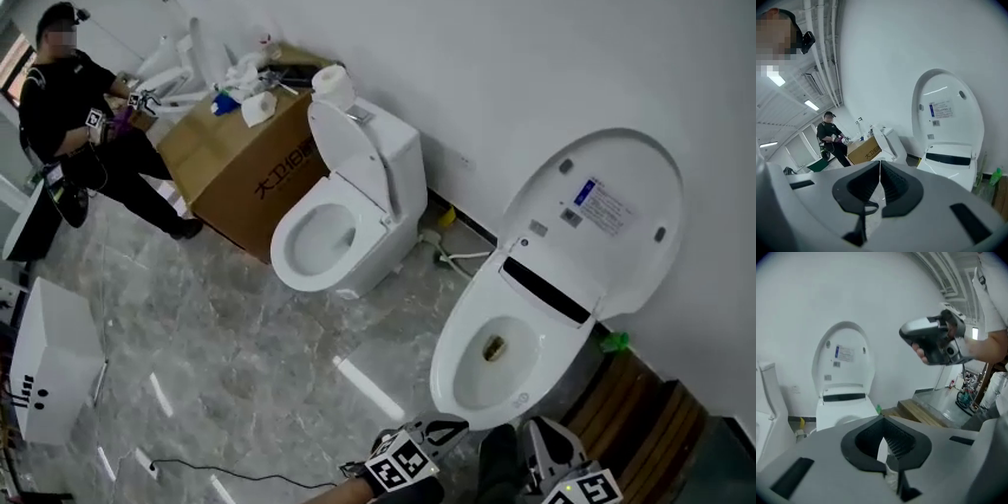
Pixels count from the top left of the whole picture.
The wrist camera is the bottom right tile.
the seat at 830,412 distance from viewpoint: 38 centimeters
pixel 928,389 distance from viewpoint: 160 centimeters
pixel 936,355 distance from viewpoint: 15 centimeters
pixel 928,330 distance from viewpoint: 12 centimeters
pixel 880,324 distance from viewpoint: 62 centimeters
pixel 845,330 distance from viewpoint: 47 centimeters
